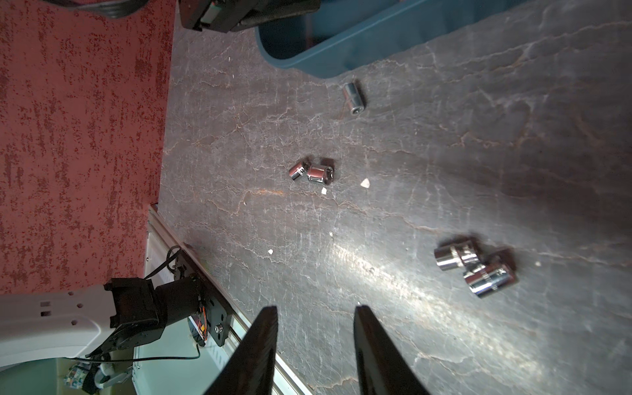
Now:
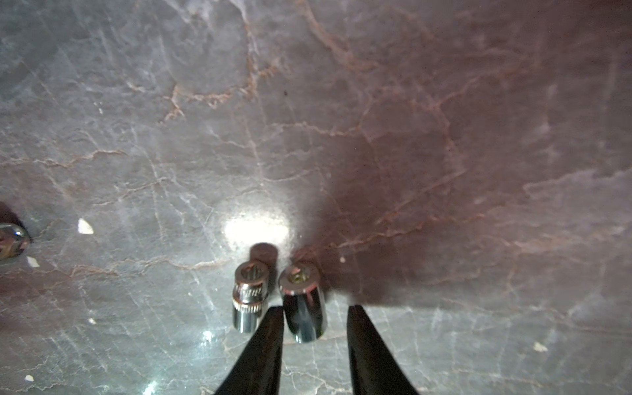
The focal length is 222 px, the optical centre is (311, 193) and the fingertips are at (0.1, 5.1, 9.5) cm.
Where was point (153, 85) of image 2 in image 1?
[454, 128]
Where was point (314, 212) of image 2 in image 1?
[528, 223]
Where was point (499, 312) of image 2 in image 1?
out of view
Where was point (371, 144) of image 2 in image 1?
[598, 195]
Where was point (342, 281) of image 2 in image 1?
[530, 279]
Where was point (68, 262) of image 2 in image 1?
[343, 197]
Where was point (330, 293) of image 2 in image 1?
[516, 283]
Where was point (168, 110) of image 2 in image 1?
[455, 142]
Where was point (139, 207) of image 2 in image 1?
[405, 183]
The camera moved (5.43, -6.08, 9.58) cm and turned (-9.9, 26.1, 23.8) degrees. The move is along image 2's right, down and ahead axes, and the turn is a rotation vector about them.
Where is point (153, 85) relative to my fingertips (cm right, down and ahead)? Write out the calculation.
In image 1: (454, 128)
Lens distortion: small
Corrected for the turn = (454, 128) rotated by (9.9, -26.1, -23.8) degrees = (303, 66)
Parallax in x = 303 − 153 = 150 px
Pixels from centre = 303 − 311 = -8 px
Depth = (focal length × move right − pixels from centre × move ahead) / parallax = (222 × 5.43 − (-8) × 9.58) / 150 = (1205.46 − (-76.64)) / 150 = 1282.1 / 150 = 8.5 cm
Right of the camera ≈ -6.0 cm
Down from the camera ≈ -3.9 cm
Offset = (right, down, depth) − fingertips = (-6.0, -3.9, 8.5) − (0.1, 5.1, 9.5) = (-6.1, -9.0, -1.0) cm
Between the fingers? no
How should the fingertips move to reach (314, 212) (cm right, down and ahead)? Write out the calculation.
In image 1: (528, 223)
Lens distortion: small
Corrected for the turn = (528, 223) rotated by (9.9, -26.1, -23.8) degrees = (377, 131)
Parallax in y = 131 − 212 = -81 px
Pixels from centre = 131 − 193 = -62 px
Depth = (focal length × move down − pixels from centre × move ahead) / parallax = (222 × (-6.08) − (-62) × 9.58) / (-81) = (-1349.76 − (-593.96)) / (-81) = -755.8 / (-81) = 9.3 cm
Right of the camera = (x − centre x) × depth / focal length = (314 − 311) × 9.3 / 222 = 0.1 cm
Down from the camera = (y − centre y) × depth / focal length = (212 − 193) × 9.3 / 222 = 0.8 cm
Offset = (right, down, depth) − fingertips = (0.1, 0.8, 9.3) − (0.1, 5.1, 9.5) = (0.0, -4.3, -0.2) cm
Between the fingers? no
